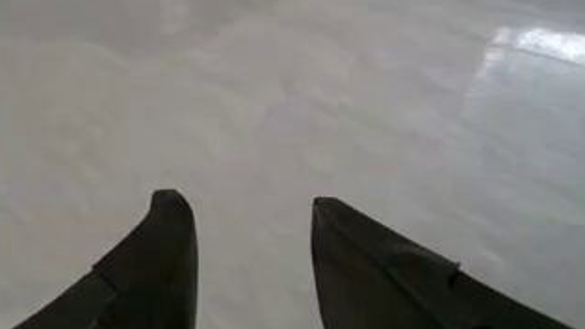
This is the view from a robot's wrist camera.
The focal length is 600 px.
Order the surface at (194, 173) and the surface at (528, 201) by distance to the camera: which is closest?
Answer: The surface at (528, 201).
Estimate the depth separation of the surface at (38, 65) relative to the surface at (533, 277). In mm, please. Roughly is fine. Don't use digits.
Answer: One hundred one millimetres.
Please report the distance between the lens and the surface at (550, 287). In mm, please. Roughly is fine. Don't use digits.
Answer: One hundred fifty-six millimetres.
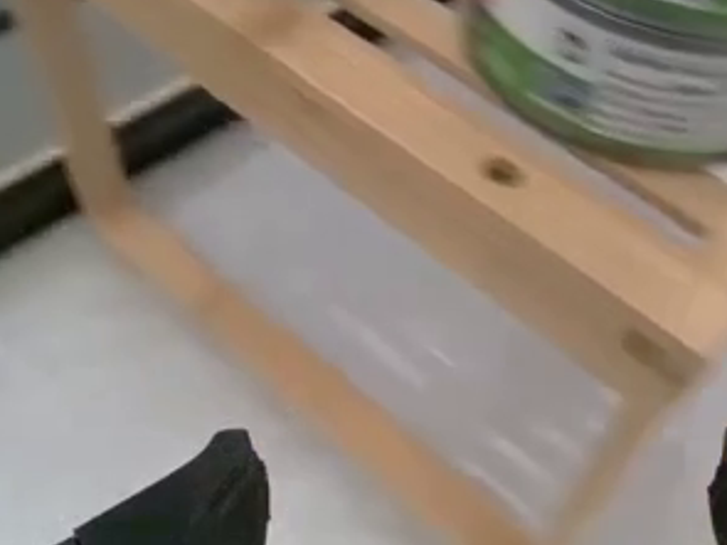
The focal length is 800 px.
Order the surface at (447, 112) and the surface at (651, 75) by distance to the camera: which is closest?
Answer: The surface at (651, 75).
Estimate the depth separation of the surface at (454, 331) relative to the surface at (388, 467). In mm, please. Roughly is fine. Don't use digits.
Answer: Fifty millimetres.
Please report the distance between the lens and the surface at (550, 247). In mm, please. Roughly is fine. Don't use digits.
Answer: One hundred fifty-seven millimetres.
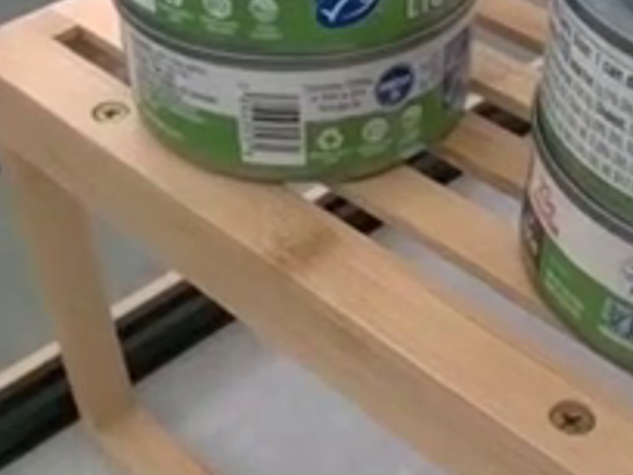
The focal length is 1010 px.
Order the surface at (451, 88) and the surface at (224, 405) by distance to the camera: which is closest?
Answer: The surface at (451, 88).
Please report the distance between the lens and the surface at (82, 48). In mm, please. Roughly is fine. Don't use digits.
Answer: Two hundred eighty-seven millimetres.
